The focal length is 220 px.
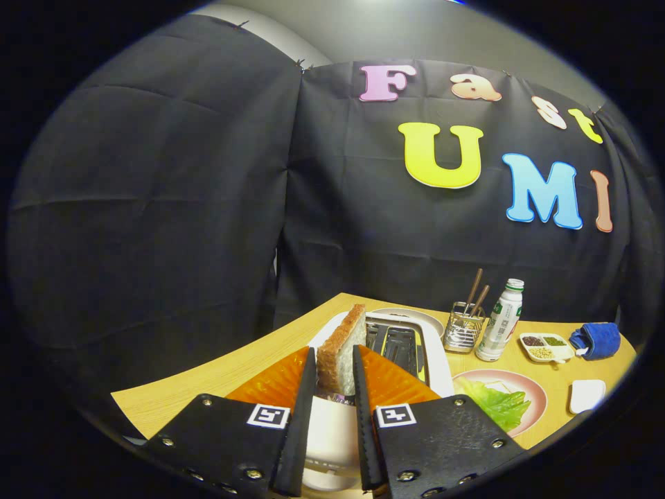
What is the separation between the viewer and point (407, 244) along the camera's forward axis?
75.3cm

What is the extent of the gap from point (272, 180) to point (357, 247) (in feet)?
1.46

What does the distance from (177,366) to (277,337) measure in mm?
457

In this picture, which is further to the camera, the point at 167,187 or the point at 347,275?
the point at 347,275

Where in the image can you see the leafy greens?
(501, 405)

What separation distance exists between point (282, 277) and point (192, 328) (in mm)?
470

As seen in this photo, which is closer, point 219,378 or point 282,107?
point 219,378

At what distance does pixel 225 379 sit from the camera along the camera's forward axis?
299 millimetres

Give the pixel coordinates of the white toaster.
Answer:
[414, 347]

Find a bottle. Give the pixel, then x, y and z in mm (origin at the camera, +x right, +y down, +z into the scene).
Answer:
[501, 320], at (337, 161, 326)

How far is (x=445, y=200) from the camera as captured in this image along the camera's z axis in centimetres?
69.5

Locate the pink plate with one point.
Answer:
[528,389]

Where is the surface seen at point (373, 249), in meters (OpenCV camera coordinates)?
(0.149, -0.002, 0.800)

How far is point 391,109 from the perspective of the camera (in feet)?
2.44

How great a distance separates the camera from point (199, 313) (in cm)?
61.1

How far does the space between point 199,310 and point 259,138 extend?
2.390 ft

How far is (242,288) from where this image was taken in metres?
0.76

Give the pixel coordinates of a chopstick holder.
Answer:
(465, 327)

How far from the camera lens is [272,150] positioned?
782 mm

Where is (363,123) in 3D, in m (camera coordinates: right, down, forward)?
(0.125, -0.607, 0.788)

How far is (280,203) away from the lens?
87.7 centimetres

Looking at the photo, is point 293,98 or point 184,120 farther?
point 293,98
